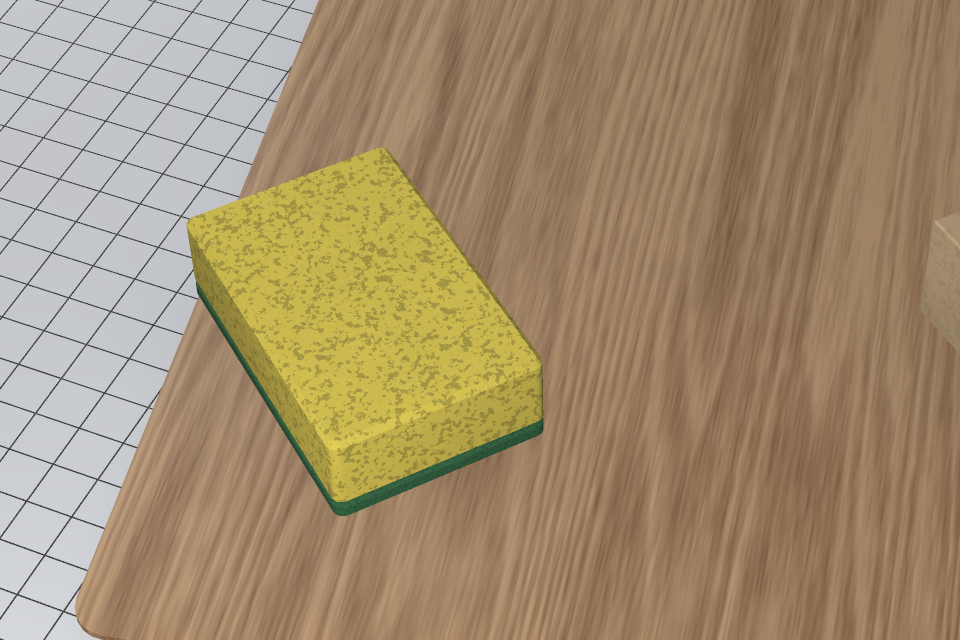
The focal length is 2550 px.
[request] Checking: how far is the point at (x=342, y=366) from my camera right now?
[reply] 79 cm
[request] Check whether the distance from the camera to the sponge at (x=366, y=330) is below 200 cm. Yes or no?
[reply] yes
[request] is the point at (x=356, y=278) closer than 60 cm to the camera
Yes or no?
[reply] no
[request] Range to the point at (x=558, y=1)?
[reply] 96 cm
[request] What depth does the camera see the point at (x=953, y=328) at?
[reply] 83 cm
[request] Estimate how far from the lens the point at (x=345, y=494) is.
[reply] 79 cm
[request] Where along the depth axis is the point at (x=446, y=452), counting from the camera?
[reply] 80 cm
